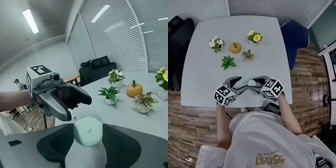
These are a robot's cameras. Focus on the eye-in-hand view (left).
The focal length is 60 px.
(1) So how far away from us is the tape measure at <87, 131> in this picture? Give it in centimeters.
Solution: 8.4 cm
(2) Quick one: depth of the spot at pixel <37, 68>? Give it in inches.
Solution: 6.7 in
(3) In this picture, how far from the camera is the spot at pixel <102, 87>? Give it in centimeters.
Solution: 57.9 cm
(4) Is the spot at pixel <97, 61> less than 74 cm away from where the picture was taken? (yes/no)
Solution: no
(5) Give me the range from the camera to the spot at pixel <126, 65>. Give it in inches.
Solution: 32.4 in
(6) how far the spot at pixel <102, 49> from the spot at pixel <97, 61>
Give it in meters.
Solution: 0.293 m
